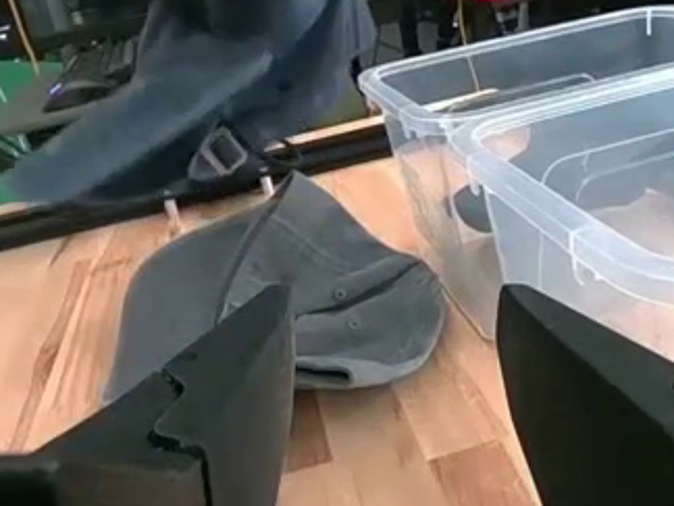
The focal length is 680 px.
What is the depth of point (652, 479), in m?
0.064
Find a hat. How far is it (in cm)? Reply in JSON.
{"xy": [258, 26], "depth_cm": 28.5}
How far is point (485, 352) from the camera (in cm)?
40.7
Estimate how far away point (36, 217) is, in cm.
76.3
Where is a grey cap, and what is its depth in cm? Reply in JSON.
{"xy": [365, 290], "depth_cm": 47.2}
